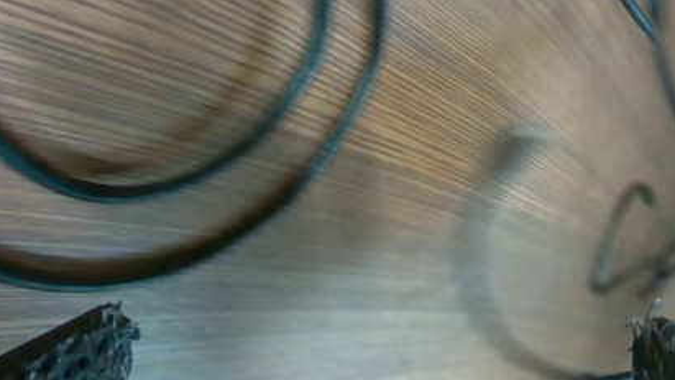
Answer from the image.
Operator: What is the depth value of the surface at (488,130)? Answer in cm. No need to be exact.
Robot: About 30 centimetres from the camera.
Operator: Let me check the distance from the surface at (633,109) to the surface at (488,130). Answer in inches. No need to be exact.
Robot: Roughly 8 inches in a straight line.
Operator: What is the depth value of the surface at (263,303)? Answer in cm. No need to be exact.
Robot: 24 centimetres.
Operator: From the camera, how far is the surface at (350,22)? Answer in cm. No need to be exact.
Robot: I'd say 20 centimetres.
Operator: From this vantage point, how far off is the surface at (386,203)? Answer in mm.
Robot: Looks like 261 millimetres.
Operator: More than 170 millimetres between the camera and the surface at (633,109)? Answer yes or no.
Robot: Yes.
